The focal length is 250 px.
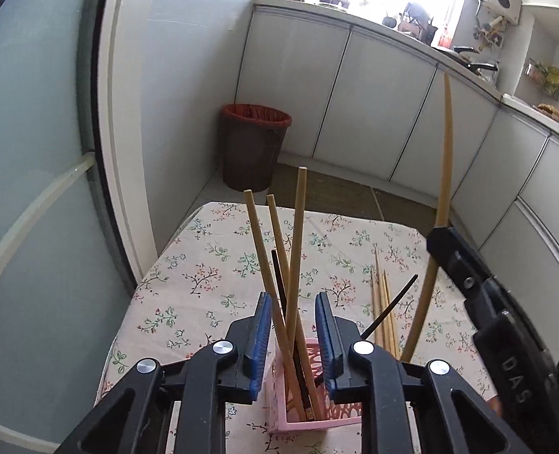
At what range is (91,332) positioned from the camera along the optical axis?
22.1cm

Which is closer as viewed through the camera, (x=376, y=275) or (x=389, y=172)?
(x=376, y=275)

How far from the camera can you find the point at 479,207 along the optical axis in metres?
0.907

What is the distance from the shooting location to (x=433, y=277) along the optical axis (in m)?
0.123

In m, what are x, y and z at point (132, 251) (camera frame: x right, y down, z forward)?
(-0.199, 0.030, 0.299)

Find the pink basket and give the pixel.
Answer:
(338, 415)

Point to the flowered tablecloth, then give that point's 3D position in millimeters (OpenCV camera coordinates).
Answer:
[213, 274], at (-93, 67, 345)

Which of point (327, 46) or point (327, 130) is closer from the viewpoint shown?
point (327, 46)

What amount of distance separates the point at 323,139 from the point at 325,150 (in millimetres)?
60

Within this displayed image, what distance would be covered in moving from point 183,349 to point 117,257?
145 mm

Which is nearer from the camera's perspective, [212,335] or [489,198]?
[212,335]

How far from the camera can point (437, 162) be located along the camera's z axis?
103.6cm

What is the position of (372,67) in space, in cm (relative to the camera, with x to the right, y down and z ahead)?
(36.5, -65.9, 83.0)

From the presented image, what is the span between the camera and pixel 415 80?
0.821 metres

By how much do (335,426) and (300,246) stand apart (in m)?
0.136

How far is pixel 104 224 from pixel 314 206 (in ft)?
2.692

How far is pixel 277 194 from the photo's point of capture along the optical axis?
1000 millimetres

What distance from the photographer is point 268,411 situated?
21.4 centimetres

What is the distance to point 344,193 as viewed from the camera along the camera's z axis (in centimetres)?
111.3
